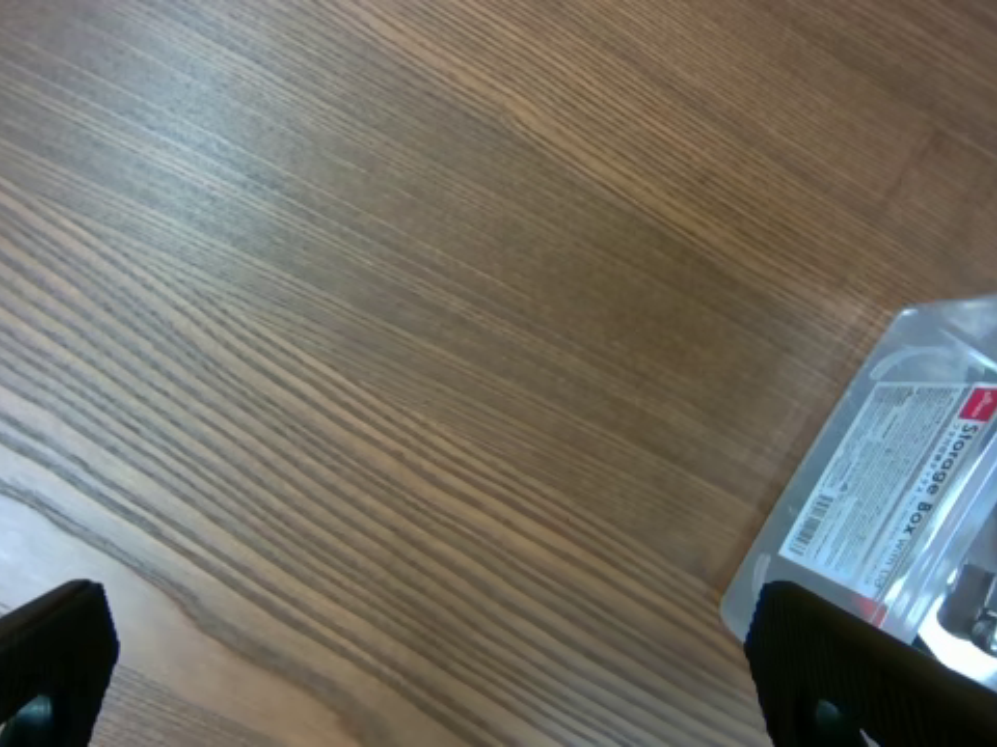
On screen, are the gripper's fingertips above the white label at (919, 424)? No.
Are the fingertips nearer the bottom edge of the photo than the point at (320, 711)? No.
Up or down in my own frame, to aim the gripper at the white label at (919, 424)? Move the gripper down.
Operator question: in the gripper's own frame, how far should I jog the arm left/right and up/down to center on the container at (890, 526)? Shift 152 mm to the right and 71 mm down.
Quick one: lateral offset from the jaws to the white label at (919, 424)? 171 mm to the right, approximately.
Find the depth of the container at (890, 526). Roughly 223 mm from the viewpoint.
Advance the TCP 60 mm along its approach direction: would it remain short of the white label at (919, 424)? Yes.
